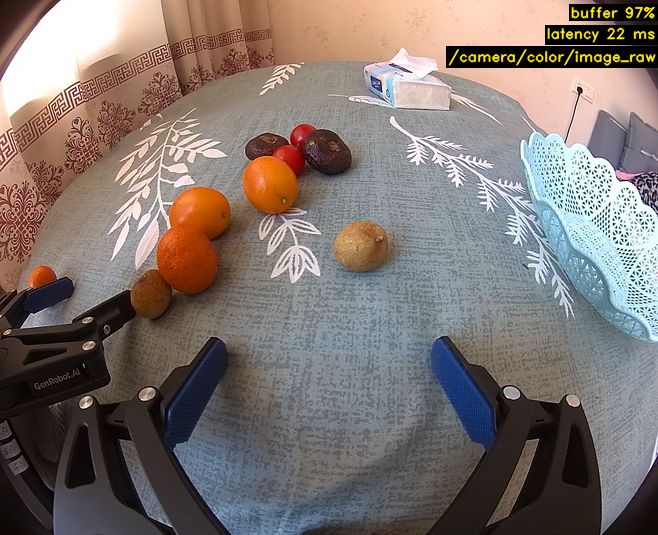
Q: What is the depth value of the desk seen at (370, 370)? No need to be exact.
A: Around 105 mm.
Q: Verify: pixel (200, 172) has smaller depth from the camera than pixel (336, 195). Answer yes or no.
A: No.
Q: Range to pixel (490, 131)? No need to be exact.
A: Around 251 mm.
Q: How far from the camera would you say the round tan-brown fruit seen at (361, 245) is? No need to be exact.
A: Around 122 mm.
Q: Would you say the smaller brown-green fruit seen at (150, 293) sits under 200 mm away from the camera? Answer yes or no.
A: Yes.
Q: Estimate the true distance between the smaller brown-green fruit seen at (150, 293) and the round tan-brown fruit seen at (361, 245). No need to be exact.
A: Around 114 mm.
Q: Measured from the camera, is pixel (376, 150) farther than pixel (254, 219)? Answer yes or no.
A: Yes.
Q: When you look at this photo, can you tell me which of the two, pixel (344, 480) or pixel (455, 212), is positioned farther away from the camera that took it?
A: Pixel (455, 212).
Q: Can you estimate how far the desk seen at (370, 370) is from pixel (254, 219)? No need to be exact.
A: Around 123 mm.
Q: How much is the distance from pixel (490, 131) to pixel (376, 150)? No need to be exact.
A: Around 197 mm.
